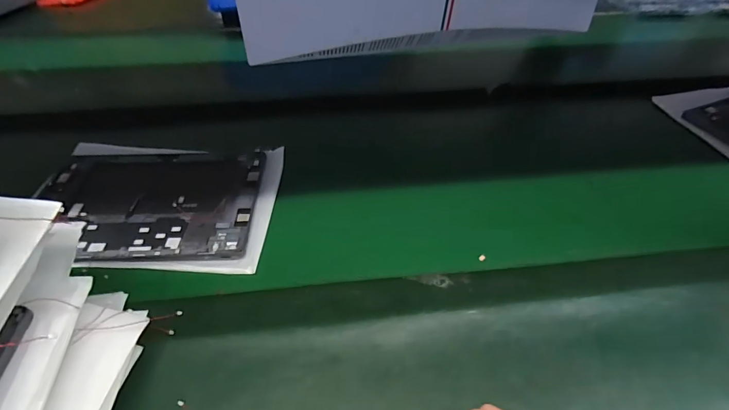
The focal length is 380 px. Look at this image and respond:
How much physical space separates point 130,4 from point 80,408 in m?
1.12

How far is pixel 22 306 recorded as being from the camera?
255mm

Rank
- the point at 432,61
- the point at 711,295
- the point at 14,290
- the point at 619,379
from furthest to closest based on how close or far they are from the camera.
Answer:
the point at 432,61 → the point at 711,295 → the point at 619,379 → the point at 14,290

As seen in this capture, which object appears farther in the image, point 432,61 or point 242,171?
point 432,61

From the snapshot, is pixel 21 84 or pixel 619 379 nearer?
pixel 619 379

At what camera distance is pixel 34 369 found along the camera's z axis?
0.24 meters

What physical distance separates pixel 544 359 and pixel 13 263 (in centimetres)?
38.2

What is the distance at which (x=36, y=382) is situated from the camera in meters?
0.24

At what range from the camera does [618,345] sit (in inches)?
12.89

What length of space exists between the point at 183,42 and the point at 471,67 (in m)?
0.89

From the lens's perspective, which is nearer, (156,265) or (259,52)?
(156,265)

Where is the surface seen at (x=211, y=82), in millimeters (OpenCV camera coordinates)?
(-427, -342, 1055)

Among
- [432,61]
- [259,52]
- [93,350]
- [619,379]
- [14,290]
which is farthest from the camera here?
[432,61]

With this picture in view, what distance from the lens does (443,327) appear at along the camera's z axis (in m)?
0.33

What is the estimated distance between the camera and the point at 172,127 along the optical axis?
0.68 m

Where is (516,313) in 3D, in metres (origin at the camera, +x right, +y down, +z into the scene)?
(0.138, 0.099, 0.345)

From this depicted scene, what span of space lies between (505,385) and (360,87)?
0.79 metres

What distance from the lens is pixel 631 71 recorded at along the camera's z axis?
4.480 feet

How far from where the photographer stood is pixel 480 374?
308mm

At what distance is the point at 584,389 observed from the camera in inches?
12.00

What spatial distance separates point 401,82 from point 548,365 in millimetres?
750

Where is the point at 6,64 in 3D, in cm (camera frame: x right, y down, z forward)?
(-84.5, -33.1, 89.4)

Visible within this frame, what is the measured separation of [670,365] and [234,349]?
363 millimetres
